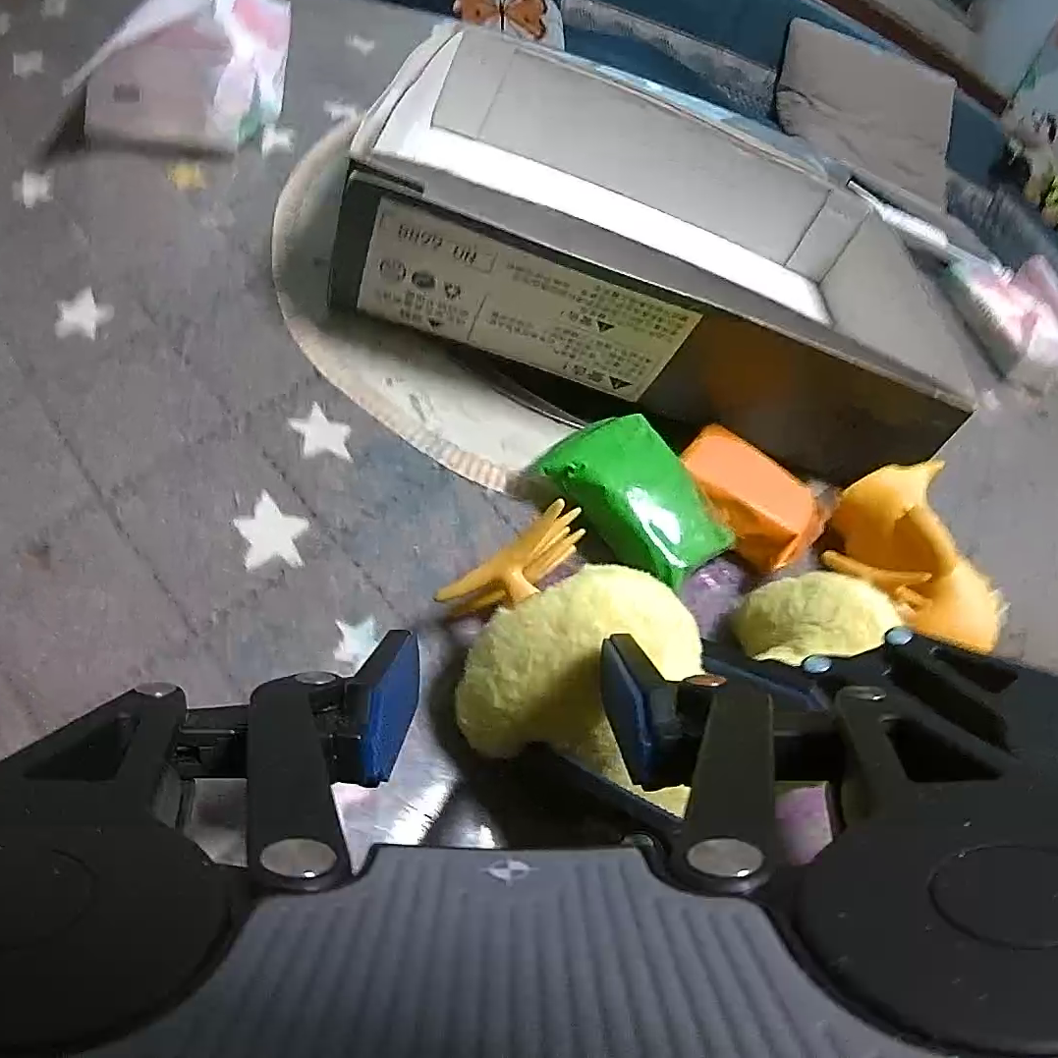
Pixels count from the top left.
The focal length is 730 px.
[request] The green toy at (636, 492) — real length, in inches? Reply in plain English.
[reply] A ruler laid along the green toy at (636, 492) would read about 2.4 inches.
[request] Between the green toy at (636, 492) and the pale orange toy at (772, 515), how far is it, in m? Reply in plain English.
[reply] The estimated distance from the green toy at (636, 492) to the pale orange toy at (772, 515) is 0.060 meters.
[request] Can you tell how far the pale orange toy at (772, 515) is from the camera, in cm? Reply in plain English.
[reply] The distance from the camera to the pale orange toy at (772, 515) is 25.9 centimeters.
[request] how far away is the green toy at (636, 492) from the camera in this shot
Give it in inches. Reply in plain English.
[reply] From where the picture was taken, the green toy at (636, 492) is about 9.4 inches away.
